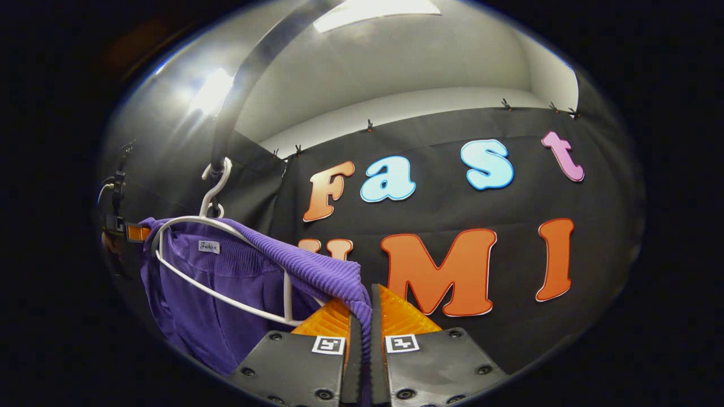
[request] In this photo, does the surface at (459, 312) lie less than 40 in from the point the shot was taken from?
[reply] Yes
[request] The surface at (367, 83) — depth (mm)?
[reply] Estimated at 1541 mm.
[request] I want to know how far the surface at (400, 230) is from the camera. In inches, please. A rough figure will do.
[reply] About 24 in.
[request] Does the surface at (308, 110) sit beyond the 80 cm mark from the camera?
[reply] Yes
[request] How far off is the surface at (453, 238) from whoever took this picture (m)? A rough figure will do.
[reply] It's 0.50 m away.
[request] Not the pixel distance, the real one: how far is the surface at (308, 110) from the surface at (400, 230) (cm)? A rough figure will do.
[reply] Straight line: 218 cm.
